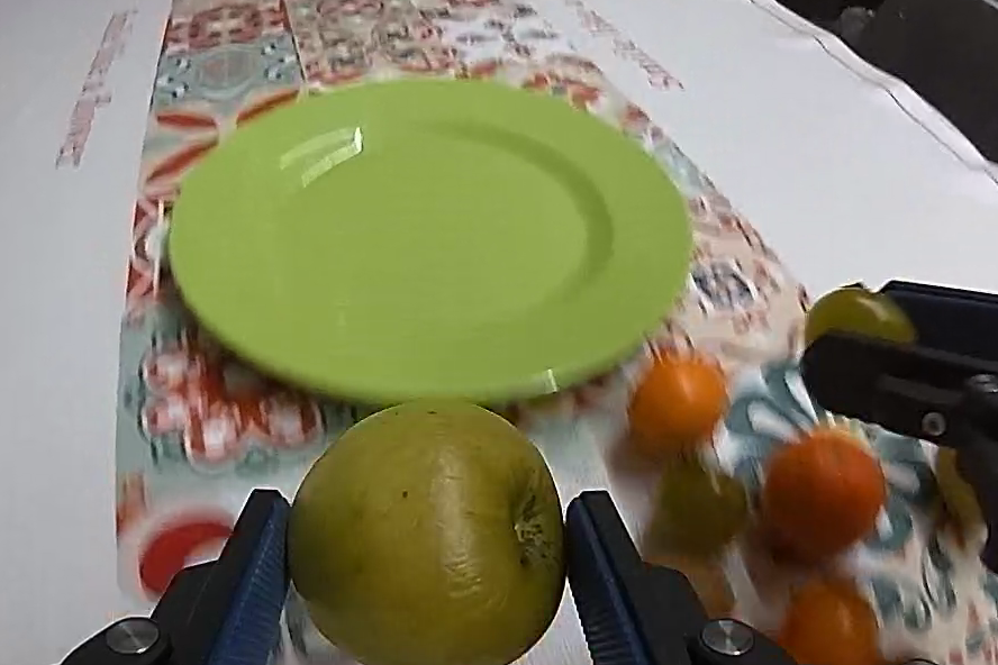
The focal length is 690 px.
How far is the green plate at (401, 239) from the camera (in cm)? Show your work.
Actual span ≈ 21.5 cm
Edges: (167, 243), (690, 237)
Span in the image = √((690 - 167)² + (243 - 237)²) = 523 px
Distance = focal length × actual span / span in the image = 690 × 21.5 / 523 = 28.4 cm
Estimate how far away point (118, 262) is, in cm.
29.0
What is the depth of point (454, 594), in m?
0.102
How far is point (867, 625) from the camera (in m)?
0.152
